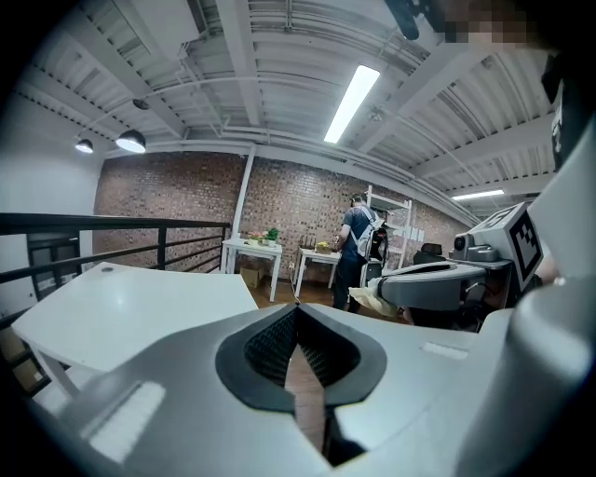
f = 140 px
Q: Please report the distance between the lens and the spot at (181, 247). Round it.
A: Approx. 2.5 metres.
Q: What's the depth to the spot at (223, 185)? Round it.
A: Approx. 2.5 metres.
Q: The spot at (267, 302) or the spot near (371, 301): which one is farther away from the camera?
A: The spot at (267, 302).
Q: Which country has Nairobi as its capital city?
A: Kenya
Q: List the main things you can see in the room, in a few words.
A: Tables, a person, railing, shelves, ceiling lights
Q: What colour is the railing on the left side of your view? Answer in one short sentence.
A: The railing is black.
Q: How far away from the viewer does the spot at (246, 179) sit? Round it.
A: Approx. 2.4 metres.
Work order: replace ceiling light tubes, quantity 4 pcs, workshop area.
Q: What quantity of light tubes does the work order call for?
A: 4 pcs
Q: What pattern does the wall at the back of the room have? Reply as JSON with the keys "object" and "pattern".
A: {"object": "back wall", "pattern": "brick"}
